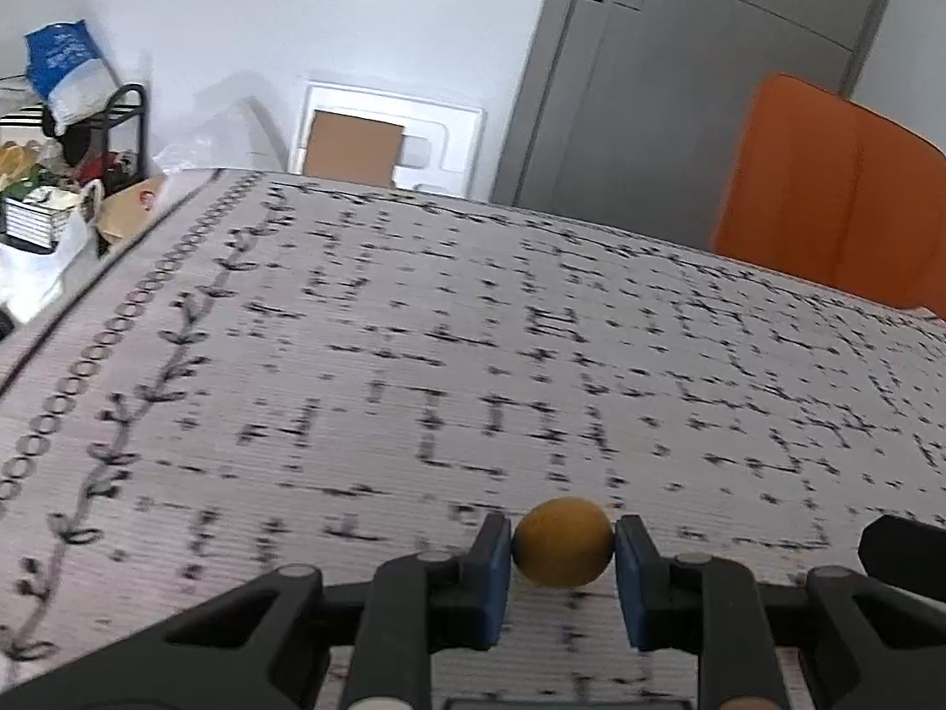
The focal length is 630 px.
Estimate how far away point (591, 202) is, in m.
1.665
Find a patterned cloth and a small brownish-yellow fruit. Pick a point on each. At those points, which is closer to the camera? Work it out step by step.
Patterned cloth: pixel (319, 374), depth ≈ 23.1 cm
Small brownish-yellow fruit: pixel (565, 539), depth ≈ 14.3 cm
Comparison: 14.3 < 23.1
Closer: small brownish-yellow fruit
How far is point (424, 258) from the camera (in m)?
0.330
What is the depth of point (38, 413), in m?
0.165
